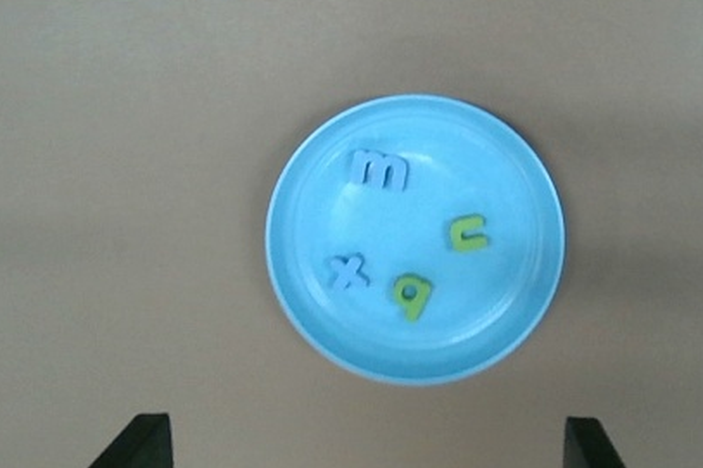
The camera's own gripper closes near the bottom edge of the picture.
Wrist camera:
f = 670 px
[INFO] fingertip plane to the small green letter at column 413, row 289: 12 in
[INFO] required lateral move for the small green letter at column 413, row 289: Right
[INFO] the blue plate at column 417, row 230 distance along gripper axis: 12 in
